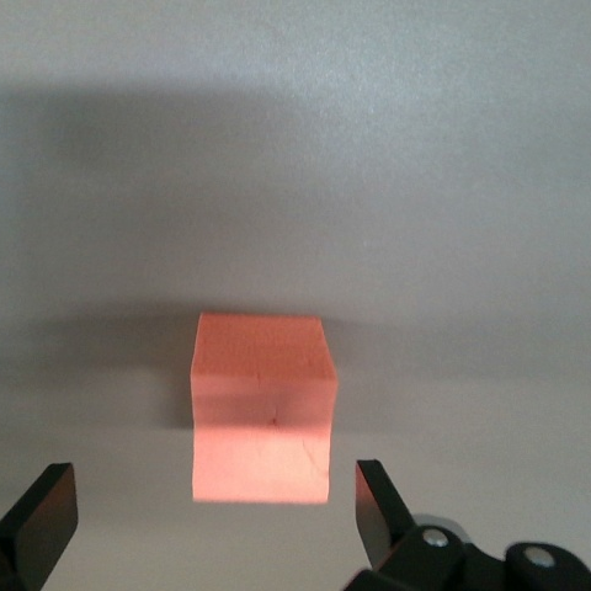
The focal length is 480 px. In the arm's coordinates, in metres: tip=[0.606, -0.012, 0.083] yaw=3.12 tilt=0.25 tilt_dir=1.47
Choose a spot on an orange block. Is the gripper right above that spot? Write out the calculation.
Orange block: pixel (261, 406)
Spot straight below the gripper: (221, 419)
Gap right in the image: about 0.016 m
Gap up in the image: about 0.005 m
Image right, in the arm's axes = (cos(yaw), sin(yaw)) = (cos(3.12), sin(3.12)) = (-1.000, 0.022)
Image up, in the arm's axes = (-sin(yaw), cos(yaw)) = (-0.022, -1.000)
Move = gap right * image right + gap up * image up = 0.016 * (-1.000, 0.022) + 0.005 * (-0.022, -1.000) = (-0.016, -0.005) m
Target = tip + move = (0.606, -0.012) + (-0.016, -0.005) = (0.590, -0.017) m
Length of the move = sqrt((-0.016)^2 + (-0.005)^2) = 0.017 m
Lined up (within 0.02 m)? 0.017 < 0.02, so yes
